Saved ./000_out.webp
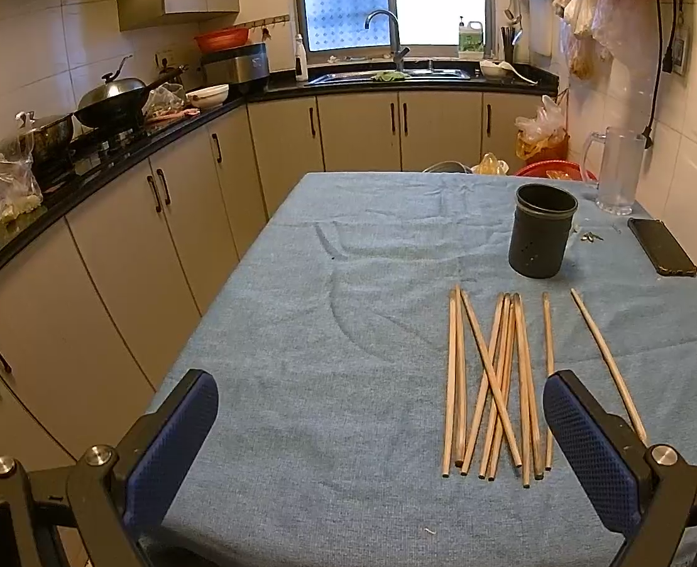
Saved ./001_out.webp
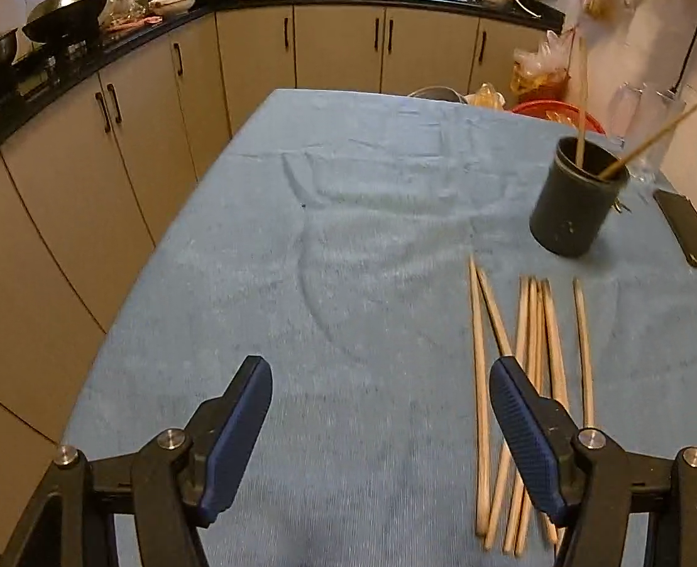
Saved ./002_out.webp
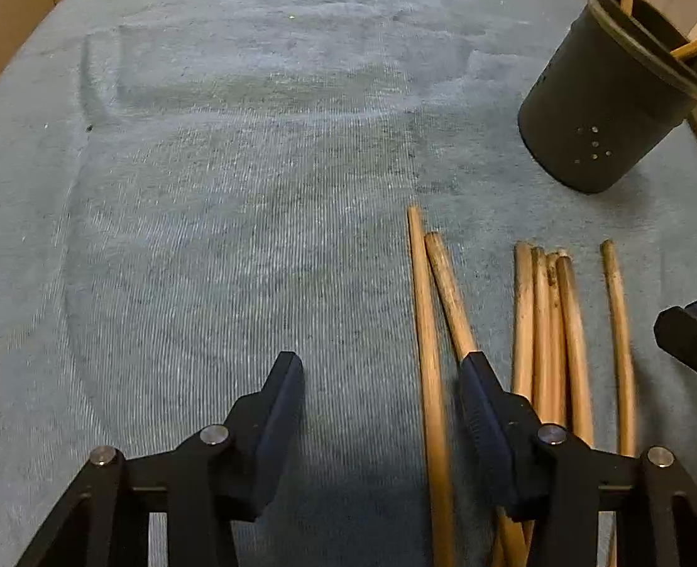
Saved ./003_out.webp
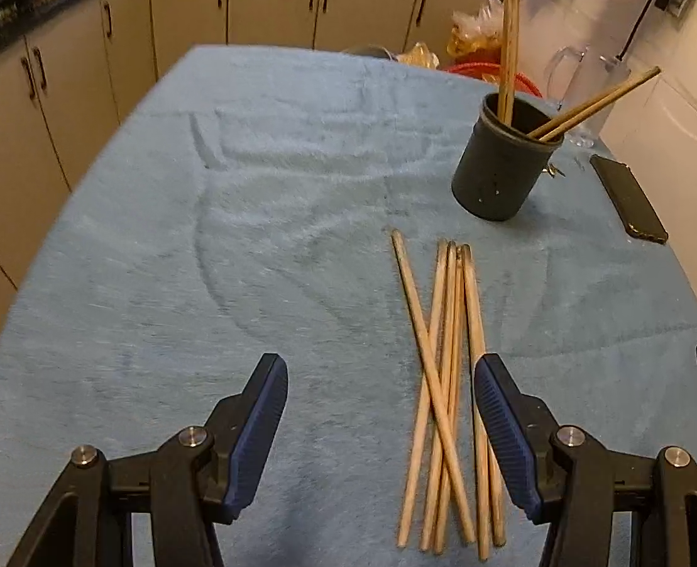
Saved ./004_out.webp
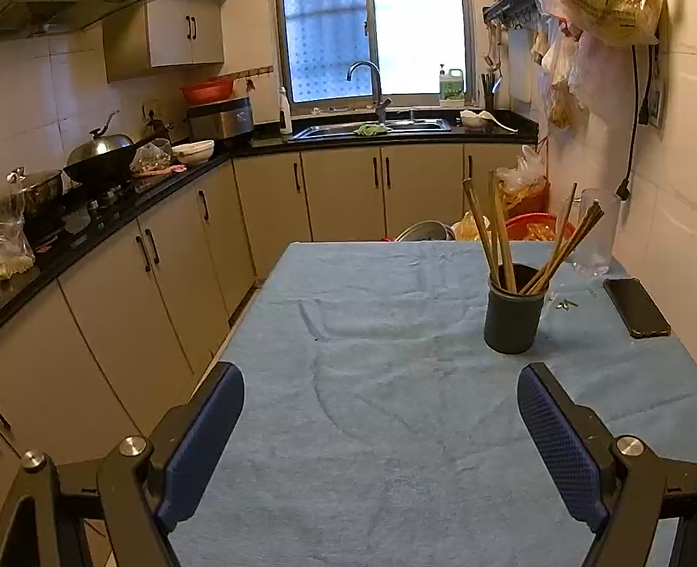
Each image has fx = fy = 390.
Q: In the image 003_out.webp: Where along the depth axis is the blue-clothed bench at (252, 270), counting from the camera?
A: The picture puts the blue-clothed bench at (252, 270) at a depth of 28 cm.
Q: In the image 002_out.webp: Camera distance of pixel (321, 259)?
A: The distance between the lens and pixel (321, 259) is 15 cm.
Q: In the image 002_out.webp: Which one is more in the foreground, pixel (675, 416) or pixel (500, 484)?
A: Between pixel (675, 416) and pixel (500, 484), the lens is nearest to pixel (500, 484).
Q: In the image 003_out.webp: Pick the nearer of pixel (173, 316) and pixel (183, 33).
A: Weighing pixel (173, 316) against pixel (183, 33) for camera distance, the nearer is pixel (173, 316).
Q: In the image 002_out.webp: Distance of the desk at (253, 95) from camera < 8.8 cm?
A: No.
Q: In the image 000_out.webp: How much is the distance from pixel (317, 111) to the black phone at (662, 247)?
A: From pixel (317, 111) to the black phone at (662, 247) it is 151 cm.
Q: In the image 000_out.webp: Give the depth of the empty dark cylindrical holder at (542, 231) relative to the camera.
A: Along the camera's viewing axis, the empty dark cylindrical holder at (542, 231) is 42 cm out.
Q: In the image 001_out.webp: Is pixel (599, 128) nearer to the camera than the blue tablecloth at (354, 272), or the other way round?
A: Between the blue tablecloth at (354, 272) and pixel (599, 128), the lens is nearest to the blue tablecloth at (354, 272).
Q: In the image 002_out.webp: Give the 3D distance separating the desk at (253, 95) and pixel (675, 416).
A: Taking depth into account, the desk at (253, 95) and pixel (675, 416) are 28 cm apart.
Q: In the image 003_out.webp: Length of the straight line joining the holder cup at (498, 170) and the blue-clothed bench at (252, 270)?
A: The distance separating the holder cup at (498, 170) and the blue-clothed bench at (252, 270) is roughly 22 cm.
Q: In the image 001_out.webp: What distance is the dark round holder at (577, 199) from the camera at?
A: The dark round holder at (577, 199) has a depth from the camera of 30 cm.
